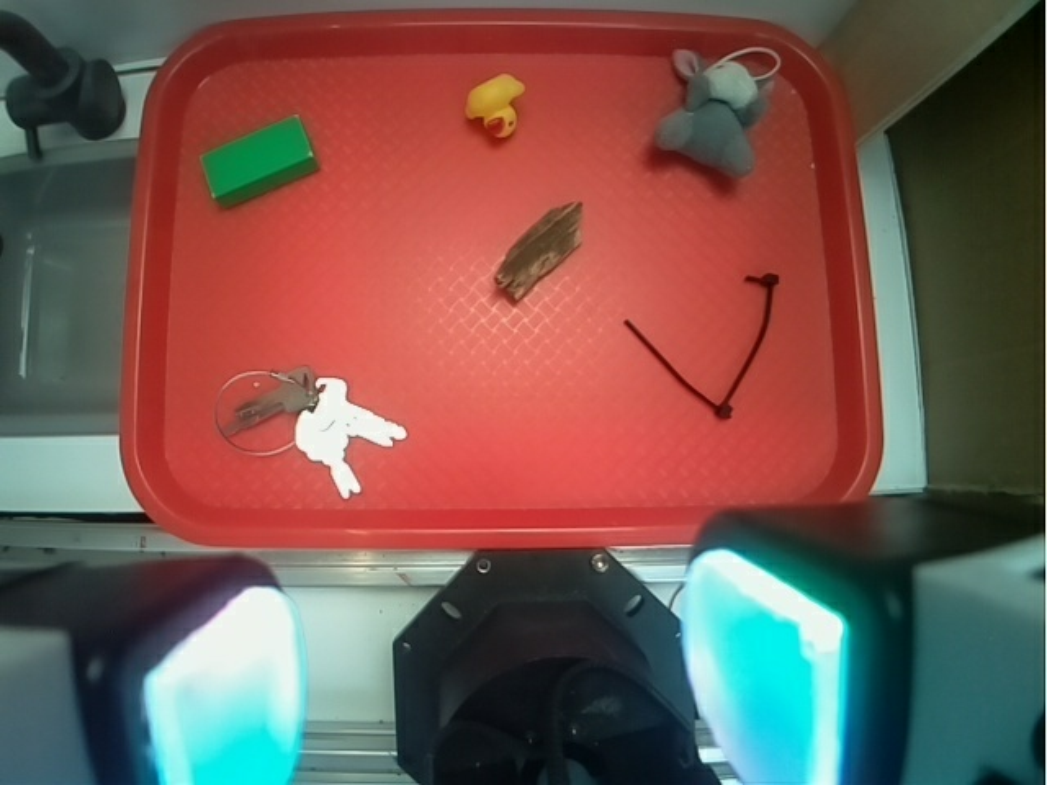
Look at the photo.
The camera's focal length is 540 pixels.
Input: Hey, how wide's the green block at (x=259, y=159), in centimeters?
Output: 3.5 centimeters
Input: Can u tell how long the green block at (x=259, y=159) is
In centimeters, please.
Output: It's 6.1 centimeters long.
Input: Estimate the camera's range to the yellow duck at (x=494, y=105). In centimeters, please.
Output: Roughly 29.0 centimeters.
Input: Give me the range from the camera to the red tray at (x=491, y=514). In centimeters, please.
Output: 28.6 centimeters.
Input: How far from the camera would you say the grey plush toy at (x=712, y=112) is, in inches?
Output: That's 10.7 inches.
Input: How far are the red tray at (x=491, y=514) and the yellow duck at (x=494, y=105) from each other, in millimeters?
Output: About 222 millimeters.
